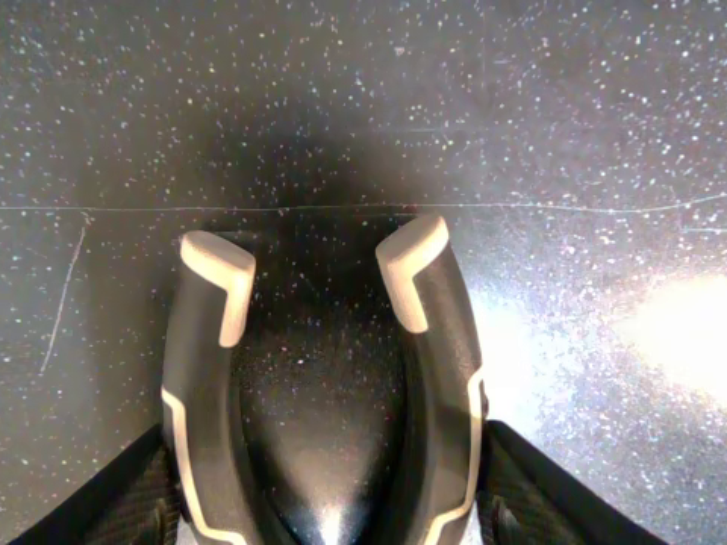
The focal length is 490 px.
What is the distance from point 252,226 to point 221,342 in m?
0.024

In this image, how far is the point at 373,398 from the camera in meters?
0.100

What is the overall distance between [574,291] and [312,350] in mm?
54

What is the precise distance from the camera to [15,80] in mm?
76

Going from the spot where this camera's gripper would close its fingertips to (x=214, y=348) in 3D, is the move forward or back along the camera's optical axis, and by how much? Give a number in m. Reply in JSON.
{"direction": "back", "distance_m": 0.022}

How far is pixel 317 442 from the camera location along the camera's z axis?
0.327 ft

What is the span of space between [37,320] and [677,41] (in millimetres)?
129

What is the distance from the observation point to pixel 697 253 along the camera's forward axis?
10.6cm

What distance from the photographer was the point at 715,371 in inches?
4.45

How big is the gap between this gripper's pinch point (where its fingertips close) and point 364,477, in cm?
1.4

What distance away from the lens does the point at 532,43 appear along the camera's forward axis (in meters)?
0.091

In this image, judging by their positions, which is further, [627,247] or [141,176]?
[627,247]

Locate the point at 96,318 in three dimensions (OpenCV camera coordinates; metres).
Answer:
(-0.050, 0.009, 0.087)

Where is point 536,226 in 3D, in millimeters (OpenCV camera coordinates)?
(33, -9, 99)

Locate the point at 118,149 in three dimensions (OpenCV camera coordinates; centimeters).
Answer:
(-4.3, -2.2, 8.1)

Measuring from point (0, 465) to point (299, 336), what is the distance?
0.064m

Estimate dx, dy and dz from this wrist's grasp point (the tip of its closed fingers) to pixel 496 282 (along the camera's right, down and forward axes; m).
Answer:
(0.035, -0.034, 0.003)

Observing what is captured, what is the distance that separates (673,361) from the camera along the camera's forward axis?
11.1 centimetres

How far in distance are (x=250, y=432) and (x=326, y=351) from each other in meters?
0.023

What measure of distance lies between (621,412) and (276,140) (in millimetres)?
92

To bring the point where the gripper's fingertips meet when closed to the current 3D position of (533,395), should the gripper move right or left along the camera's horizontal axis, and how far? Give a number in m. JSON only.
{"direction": "right", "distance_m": 0.045}

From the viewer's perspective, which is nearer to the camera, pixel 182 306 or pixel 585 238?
pixel 182 306

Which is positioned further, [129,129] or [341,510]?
[341,510]

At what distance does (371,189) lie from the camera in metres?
0.091

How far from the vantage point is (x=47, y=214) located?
0.081m
